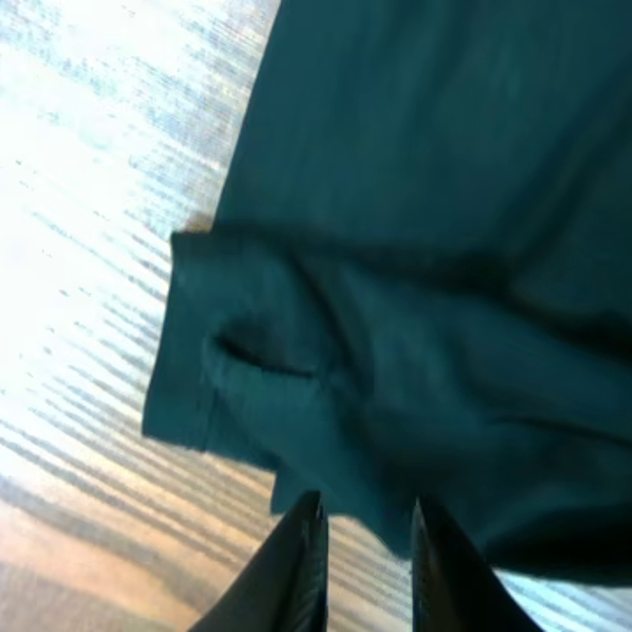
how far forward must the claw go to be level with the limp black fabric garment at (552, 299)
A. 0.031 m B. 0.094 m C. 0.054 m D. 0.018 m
B. 0.094 m
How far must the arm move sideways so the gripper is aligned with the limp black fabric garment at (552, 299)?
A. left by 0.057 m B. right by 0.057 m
B. right by 0.057 m
